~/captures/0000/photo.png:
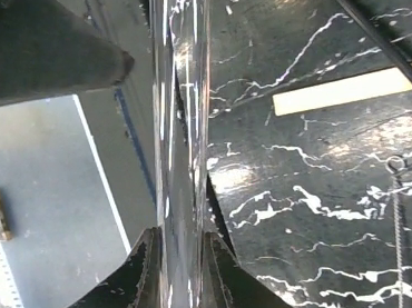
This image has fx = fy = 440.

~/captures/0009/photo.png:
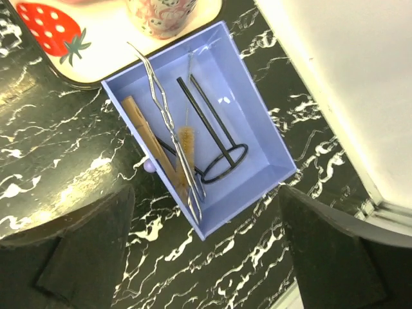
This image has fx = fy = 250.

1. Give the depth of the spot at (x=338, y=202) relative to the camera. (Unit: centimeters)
48 cm.
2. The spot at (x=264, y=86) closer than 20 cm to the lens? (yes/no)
No.
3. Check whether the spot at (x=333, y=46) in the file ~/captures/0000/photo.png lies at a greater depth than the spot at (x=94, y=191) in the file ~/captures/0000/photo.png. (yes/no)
No.
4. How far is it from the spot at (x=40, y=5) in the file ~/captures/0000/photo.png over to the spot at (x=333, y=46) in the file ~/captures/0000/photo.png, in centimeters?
16 cm.
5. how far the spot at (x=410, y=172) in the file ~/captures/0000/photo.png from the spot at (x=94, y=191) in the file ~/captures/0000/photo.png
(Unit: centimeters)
30 cm.
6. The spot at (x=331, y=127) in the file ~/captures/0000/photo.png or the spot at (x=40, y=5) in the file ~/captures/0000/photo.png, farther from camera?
The spot at (x=331, y=127) in the file ~/captures/0000/photo.png.
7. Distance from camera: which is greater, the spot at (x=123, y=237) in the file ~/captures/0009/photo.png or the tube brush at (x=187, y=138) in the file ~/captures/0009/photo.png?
The tube brush at (x=187, y=138) in the file ~/captures/0009/photo.png.
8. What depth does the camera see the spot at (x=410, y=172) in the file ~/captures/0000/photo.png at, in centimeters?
24 cm.
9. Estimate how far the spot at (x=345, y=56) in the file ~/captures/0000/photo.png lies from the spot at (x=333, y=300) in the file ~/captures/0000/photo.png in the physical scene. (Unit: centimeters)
16 cm.
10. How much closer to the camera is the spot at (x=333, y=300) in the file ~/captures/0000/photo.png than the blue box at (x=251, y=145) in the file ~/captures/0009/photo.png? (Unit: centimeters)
13 cm.
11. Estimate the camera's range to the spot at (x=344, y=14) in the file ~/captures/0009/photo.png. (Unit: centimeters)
34 cm.
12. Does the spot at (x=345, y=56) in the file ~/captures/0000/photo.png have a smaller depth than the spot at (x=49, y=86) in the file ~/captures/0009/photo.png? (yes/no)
Yes.
